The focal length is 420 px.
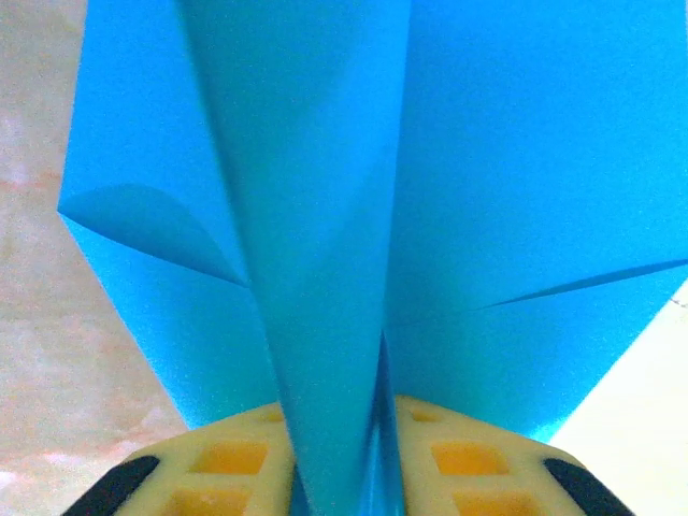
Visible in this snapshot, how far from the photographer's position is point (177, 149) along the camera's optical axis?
7.3cm

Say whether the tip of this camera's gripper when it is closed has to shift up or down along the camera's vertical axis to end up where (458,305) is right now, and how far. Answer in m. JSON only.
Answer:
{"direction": "up", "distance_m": 0.020}

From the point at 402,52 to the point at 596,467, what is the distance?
104 millimetres

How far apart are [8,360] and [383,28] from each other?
9.8cm

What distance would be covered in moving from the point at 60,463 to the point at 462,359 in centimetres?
9.3

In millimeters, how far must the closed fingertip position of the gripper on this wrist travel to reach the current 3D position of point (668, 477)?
82

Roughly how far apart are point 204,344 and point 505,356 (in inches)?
2.43

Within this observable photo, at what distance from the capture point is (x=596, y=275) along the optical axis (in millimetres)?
84

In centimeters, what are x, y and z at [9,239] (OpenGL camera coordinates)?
(-6.4, 0.4, -7.9)

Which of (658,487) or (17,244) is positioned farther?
(658,487)

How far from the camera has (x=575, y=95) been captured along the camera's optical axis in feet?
0.243

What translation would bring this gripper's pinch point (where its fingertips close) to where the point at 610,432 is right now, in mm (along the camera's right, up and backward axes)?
(61, -11, -3)

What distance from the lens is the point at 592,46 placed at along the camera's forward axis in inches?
2.83

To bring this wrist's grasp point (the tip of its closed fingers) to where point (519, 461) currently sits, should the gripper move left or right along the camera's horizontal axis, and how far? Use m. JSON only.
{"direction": "right", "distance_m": 0.026}

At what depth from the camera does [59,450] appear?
94 mm

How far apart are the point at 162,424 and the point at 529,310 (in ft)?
0.270

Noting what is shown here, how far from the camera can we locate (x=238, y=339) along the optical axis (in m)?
0.085

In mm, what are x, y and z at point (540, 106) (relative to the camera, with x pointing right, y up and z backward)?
(35, 27, -74)

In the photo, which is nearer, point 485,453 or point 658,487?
point 485,453

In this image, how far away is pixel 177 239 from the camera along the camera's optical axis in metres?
0.078

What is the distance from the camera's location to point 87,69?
70 mm

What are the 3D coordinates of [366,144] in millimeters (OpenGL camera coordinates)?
(4, 19, -70)

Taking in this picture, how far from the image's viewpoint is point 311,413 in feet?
0.202

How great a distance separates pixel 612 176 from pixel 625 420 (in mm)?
58
